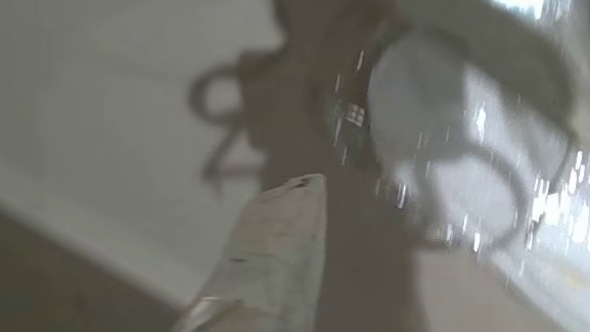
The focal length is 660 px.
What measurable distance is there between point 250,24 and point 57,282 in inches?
7.13

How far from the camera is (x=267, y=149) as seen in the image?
41.8 centimetres

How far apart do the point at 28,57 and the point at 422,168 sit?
0.792 ft

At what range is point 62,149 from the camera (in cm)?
44.2

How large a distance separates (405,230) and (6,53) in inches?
10.17

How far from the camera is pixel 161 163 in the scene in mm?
434

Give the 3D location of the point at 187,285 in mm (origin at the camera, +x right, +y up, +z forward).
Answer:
(-67, -78, 438)

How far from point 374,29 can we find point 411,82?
36 millimetres

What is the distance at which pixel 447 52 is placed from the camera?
357 millimetres

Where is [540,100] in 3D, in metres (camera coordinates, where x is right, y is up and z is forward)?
(0.132, 0.036, 0.342)

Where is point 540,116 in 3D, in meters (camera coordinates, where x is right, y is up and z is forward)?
(0.134, 0.028, 0.346)

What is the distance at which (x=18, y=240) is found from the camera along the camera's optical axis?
0.404 m

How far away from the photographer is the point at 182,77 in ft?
1.363

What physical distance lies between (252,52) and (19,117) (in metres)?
0.150

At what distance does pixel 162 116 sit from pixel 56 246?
0.097 meters

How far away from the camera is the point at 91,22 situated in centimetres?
41.7

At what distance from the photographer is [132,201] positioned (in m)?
0.444

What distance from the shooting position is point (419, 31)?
1.178 ft
